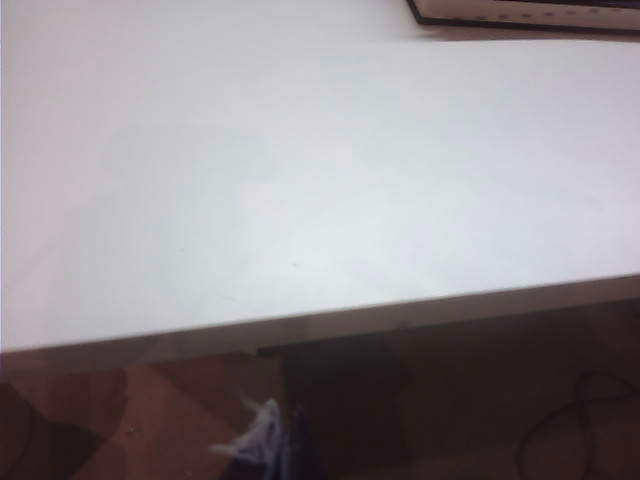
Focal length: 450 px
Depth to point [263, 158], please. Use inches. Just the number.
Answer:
9.5
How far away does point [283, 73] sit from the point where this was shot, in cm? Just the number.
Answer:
29.2
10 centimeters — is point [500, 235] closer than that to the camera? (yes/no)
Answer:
no
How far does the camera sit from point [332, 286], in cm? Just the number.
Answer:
19.4
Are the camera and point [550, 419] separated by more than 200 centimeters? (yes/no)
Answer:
no
